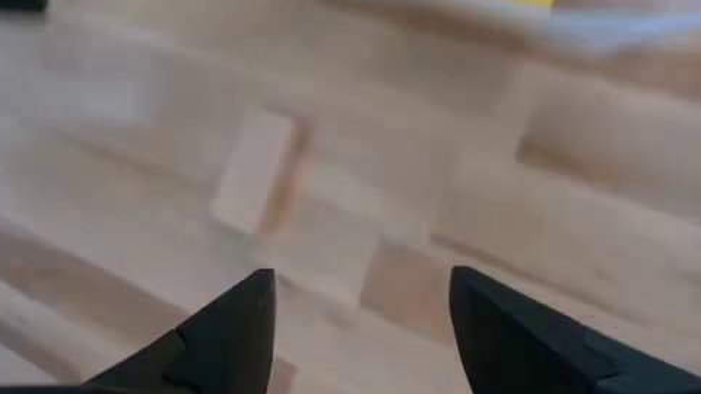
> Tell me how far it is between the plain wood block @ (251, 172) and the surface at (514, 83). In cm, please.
12.9 cm.
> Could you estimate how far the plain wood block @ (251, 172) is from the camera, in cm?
23.4 cm.
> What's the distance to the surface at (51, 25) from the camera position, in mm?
281 mm.
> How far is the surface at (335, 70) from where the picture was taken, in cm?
23.5 cm.
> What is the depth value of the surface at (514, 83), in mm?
214 mm.
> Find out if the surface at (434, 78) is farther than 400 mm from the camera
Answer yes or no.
No.
